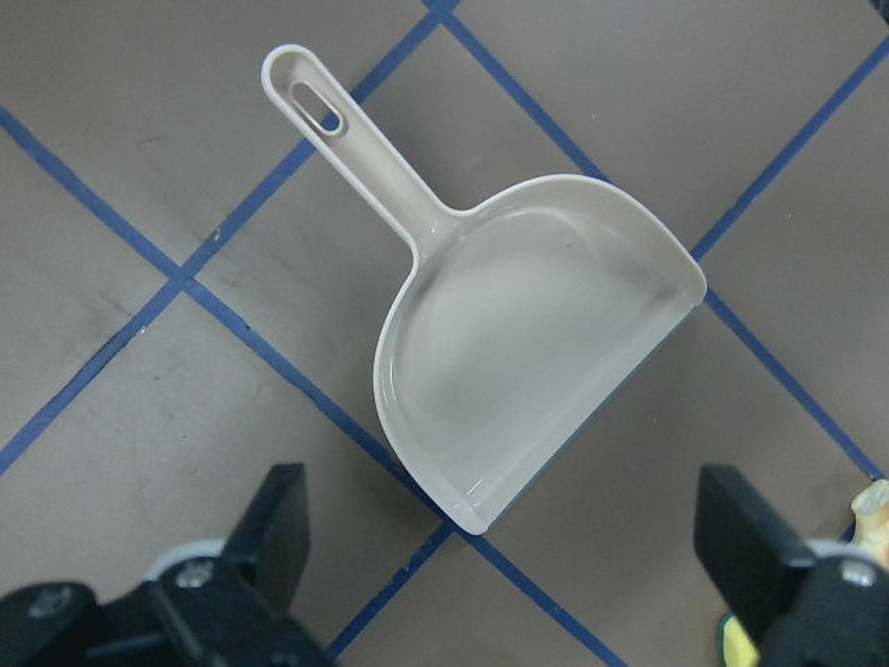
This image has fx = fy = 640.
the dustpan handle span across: 0.04 m.
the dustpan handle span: 0.16 m.
